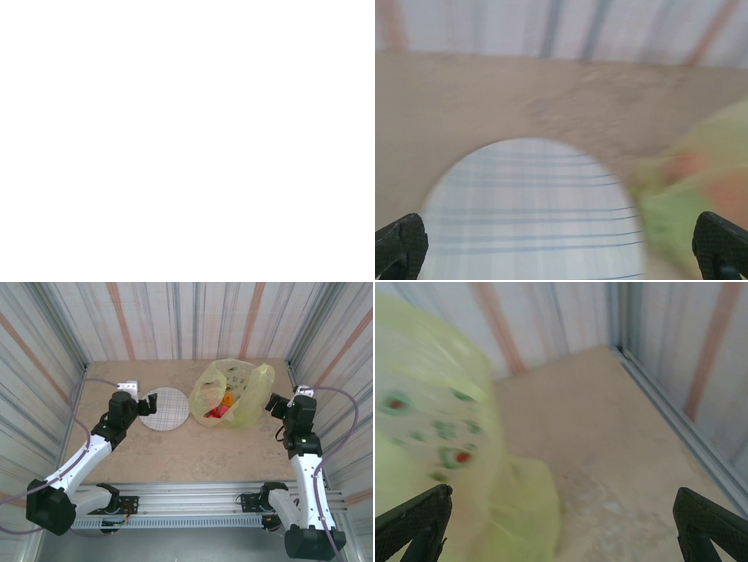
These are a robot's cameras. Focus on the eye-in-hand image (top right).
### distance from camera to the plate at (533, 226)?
about 13.2 inches

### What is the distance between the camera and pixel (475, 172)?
about 14.1 inches

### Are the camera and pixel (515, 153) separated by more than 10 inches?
yes

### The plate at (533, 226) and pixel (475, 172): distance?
about 3.9 inches

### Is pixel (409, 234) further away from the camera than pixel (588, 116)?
no

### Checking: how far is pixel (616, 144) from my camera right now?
about 17.8 inches

